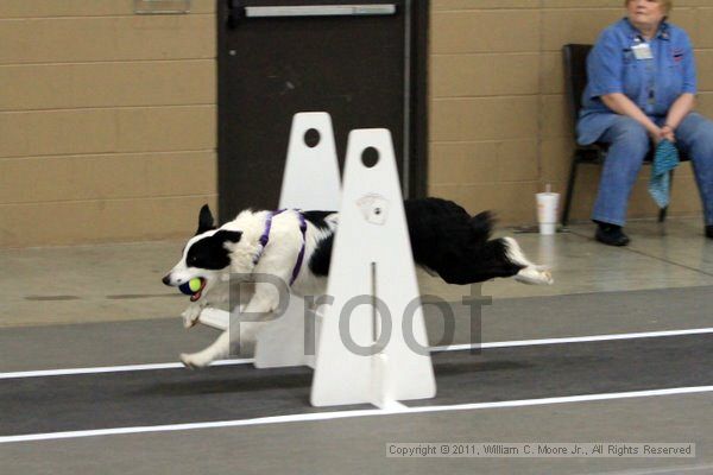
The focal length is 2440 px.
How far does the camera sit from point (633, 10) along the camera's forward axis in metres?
16.3

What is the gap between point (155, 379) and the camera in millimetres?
10887

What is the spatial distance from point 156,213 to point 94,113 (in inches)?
32.3

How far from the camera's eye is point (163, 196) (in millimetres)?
16161

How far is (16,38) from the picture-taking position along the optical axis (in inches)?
607

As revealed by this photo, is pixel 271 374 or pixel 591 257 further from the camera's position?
pixel 591 257

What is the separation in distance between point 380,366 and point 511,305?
3688 mm

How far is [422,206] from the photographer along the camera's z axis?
10736 mm

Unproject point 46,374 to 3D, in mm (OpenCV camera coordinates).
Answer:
(-1396, 619, 11002)

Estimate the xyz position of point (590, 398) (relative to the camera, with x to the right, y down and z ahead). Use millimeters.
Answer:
(987, 680, 10304)

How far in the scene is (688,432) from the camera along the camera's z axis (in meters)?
9.44

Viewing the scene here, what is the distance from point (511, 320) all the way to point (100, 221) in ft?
13.0

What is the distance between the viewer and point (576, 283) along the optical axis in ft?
47.5

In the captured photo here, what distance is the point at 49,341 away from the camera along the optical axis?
12.1 m

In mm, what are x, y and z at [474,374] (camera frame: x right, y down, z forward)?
(535, 621, 11031)

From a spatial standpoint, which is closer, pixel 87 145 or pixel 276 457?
pixel 276 457

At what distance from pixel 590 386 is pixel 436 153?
21.2ft

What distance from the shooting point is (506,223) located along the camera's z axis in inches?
686

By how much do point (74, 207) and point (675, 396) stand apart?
6.43 m

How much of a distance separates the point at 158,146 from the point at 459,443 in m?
7.23

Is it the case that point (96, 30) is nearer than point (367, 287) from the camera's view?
No

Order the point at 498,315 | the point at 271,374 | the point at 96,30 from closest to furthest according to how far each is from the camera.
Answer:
the point at 271,374
the point at 498,315
the point at 96,30

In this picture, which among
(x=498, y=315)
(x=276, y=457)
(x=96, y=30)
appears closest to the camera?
(x=276, y=457)
